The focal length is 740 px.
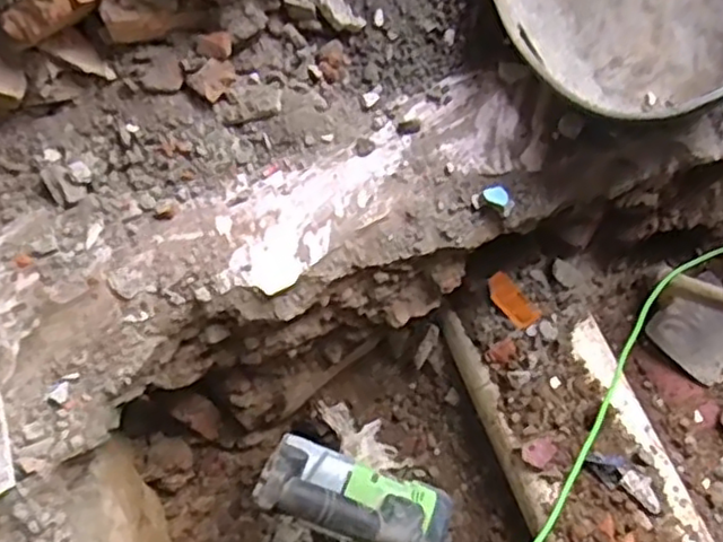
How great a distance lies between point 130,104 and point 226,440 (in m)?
0.544

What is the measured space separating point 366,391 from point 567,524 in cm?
41.5

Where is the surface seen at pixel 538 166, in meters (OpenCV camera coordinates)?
(0.249, -0.147, 0.999)

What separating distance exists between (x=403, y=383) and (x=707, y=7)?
0.778 metres

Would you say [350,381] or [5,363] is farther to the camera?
[350,381]

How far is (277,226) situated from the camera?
105.1 cm

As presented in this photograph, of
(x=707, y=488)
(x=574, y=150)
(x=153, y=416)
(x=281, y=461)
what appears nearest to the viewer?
(x=281, y=461)

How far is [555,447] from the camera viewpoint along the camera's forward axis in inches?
42.46

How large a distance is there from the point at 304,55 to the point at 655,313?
71.5cm

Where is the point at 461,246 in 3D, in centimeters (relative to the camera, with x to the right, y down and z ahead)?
(14.4, -3.5, 102.3)

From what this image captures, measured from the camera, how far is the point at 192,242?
3.547ft

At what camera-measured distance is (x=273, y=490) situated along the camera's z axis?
84.9cm

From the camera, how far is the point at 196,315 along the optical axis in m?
1.070

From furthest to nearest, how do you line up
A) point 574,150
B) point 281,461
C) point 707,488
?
point 707,488 > point 574,150 > point 281,461

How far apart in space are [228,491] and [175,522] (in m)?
0.089

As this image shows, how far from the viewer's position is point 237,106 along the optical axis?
1.091 meters

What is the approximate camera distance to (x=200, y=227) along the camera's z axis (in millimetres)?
1086

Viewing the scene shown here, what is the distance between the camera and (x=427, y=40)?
3.569 ft

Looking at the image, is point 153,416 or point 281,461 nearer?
point 281,461

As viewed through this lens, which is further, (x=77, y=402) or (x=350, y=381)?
(x=350, y=381)

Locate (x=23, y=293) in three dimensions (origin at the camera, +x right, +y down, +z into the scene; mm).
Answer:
(-446, 27, 1107)

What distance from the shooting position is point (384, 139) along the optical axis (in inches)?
42.07

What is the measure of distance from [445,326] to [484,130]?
1.190 ft
